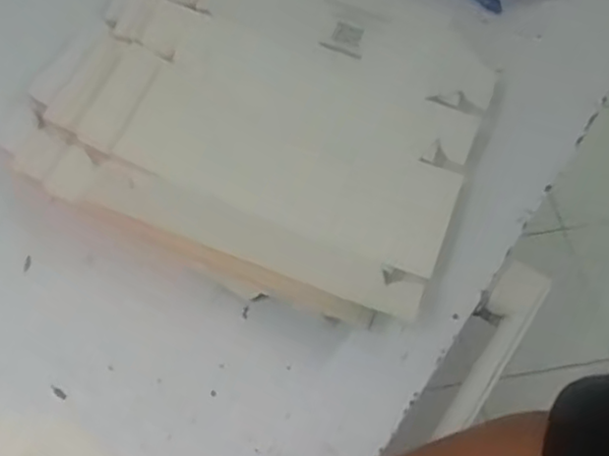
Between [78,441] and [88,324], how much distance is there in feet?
0.314

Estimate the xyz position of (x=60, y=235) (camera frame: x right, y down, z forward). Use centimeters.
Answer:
(-21.0, 0.6, 60.9)

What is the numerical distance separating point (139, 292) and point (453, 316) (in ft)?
0.883

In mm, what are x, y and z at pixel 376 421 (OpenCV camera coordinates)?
(57, 156, 588)

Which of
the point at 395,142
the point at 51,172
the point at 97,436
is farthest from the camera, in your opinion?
the point at 395,142

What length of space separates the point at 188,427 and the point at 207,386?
0.036 meters

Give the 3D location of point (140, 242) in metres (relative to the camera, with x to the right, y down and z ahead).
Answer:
(-0.137, 0.012, 0.595)

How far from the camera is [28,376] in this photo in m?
0.563

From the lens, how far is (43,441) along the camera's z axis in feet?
1.774

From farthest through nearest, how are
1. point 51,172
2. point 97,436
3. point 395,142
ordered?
point 395,142 → point 51,172 → point 97,436

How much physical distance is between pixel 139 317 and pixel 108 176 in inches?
4.84

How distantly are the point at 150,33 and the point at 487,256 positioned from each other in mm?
372

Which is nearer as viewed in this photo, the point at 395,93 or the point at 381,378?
the point at 381,378

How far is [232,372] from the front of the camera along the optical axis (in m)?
0.588

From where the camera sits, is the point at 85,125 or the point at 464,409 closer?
the point at 85,125

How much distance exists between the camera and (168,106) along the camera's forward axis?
64.9 cm

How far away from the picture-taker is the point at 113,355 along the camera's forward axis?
22.84 inches

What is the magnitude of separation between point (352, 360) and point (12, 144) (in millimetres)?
353

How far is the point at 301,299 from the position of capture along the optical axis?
0.580m

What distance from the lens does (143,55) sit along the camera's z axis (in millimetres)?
669

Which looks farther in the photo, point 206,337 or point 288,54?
point 288,54

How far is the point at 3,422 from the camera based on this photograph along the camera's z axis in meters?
0.543

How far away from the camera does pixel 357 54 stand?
70.3cm
